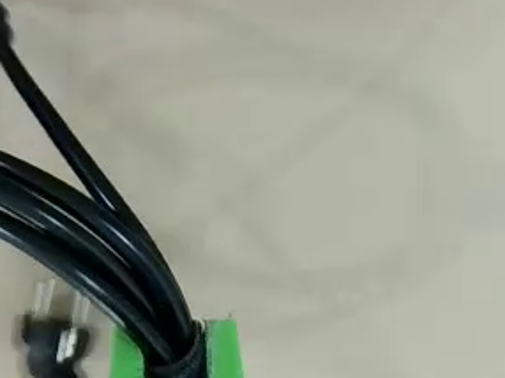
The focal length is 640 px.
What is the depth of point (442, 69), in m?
0.252
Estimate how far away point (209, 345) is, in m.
0.138
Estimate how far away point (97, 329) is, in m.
0.304
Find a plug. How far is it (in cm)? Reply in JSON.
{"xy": [57, 338], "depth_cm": 29.0}
